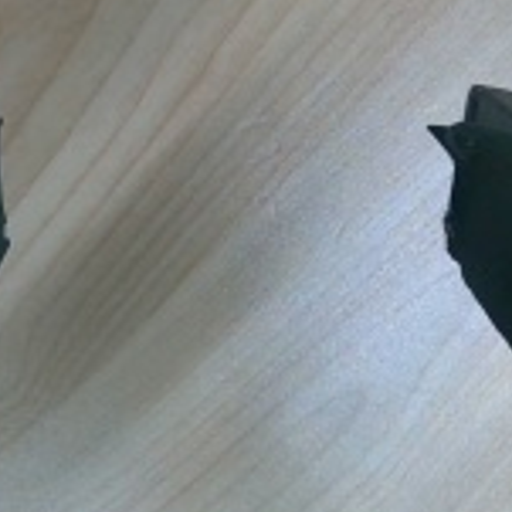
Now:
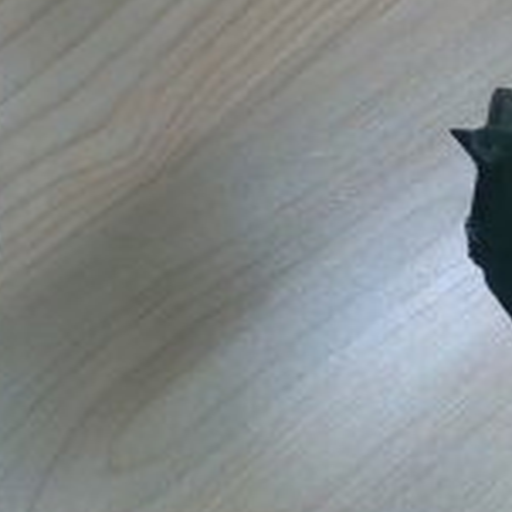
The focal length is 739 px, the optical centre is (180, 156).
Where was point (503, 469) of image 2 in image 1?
out of view
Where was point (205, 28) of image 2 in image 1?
[76, 249]
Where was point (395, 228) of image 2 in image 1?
[289, 432]
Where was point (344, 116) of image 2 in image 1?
[226, 322]
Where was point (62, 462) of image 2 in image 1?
out of view
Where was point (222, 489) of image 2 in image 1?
out of view
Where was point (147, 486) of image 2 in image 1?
out of view
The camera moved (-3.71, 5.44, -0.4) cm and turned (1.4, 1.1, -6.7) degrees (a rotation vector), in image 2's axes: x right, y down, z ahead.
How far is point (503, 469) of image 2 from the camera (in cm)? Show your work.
Same point in image 1: out of view, so can't triangulate
Depth by eye ≈ 17.0 cm
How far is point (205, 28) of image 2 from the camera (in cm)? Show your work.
Same point in image 1: (76, 249)
Lens distortion: small
With the camera's turn undone = (76, 249) rotated by (-1.4, -1.1, 6.7) degrees = (50, 254)
Shift in y = 254 − 28 = 226 px
Pixels from centre = 254 − 156 = 98 px
Depth = (focal length × move down − pixels from centre × move ahead) ÷ shift = (739 × 5.44 − 98 × (-0.4)) ÷ 226 = (4020.16 − (-39.2)) ÷ 226 = 4059.36 ÷ 226 = 18.0 cm
